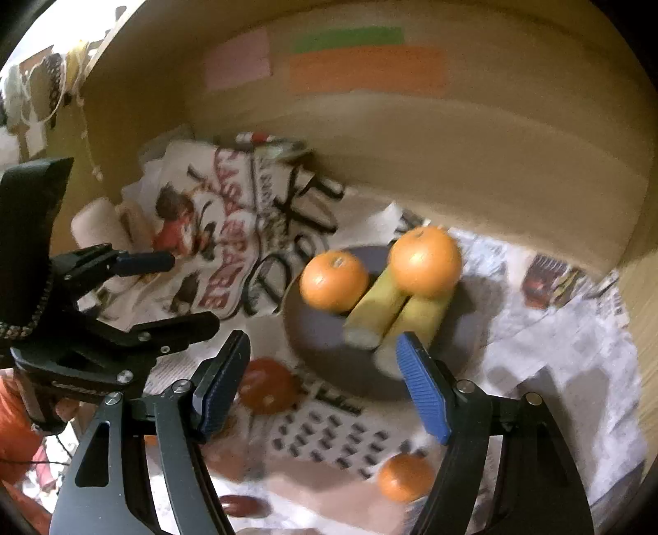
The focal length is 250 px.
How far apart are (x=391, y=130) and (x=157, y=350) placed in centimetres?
31.9

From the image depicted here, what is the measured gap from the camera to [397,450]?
149 millimetres

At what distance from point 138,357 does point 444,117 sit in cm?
34.2

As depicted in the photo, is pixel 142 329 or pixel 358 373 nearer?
pixel 142 329

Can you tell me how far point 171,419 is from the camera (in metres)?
0.056

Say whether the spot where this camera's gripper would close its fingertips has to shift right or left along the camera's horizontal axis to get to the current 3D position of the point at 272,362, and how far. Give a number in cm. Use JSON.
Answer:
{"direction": "left", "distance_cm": 4.0}

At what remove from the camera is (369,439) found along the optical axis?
15.9 centimetres

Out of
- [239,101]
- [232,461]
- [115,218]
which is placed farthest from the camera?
[239,101]

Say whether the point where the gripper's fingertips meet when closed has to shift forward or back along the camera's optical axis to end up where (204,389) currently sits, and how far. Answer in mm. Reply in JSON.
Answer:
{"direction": "back", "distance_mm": 58}

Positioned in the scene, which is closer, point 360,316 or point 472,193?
point 360,316

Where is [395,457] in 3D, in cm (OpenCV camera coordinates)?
(4.9, 12.3, 13.2)

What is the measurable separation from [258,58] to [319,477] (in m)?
0.489

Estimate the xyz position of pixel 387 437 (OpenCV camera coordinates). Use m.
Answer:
(0.049, 0.124, 0.158)

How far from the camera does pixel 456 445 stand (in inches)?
1.94

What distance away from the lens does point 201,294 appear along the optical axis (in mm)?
291

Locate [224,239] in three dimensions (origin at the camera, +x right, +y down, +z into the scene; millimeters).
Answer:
(-131, -44, 323)

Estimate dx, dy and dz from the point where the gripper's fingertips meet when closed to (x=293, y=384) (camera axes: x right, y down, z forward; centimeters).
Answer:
(-2.3, 5.2, 5.8)

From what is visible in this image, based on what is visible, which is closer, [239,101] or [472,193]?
[472,193]

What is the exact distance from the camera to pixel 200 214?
13.08 inches

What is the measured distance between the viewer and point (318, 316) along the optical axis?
0.247m

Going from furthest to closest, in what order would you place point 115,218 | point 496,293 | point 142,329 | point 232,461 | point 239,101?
point 239,101 → point 115,218 → point 496,293 → point 232,461 → point 142,329

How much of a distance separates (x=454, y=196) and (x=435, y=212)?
1.42 inches

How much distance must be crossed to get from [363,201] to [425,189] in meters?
0.086

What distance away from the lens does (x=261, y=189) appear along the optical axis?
0.913 feet

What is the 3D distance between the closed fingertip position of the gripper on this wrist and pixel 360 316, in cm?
8.6

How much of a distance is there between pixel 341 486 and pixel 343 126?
381 mm

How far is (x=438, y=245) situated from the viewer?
18.4 centimetres
